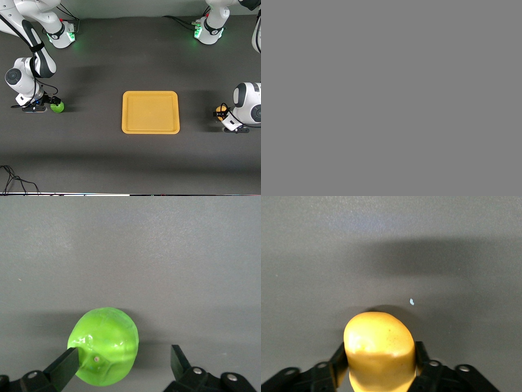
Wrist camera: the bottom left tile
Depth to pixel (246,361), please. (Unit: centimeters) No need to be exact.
Around 21 centimeters.
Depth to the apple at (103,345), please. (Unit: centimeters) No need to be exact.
Around 14 centimeters.
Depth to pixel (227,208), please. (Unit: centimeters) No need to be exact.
Around 19 centimeters.
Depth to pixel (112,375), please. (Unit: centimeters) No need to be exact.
Around 14 centimeters.
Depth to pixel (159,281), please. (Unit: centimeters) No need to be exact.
Around 20 centimeters.
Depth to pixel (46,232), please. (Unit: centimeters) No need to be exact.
Around 19 centimeters.
